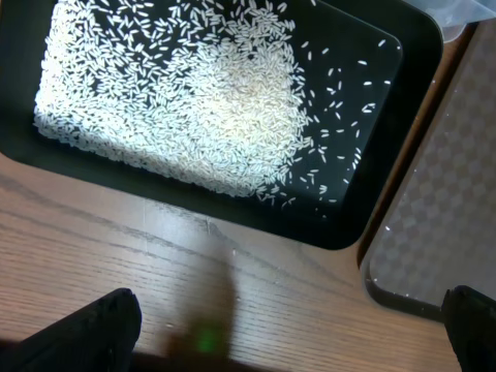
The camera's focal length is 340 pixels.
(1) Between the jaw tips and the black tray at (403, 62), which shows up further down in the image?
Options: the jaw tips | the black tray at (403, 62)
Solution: the jaw tips
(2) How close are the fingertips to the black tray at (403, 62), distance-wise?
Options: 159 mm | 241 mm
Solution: 241 mm
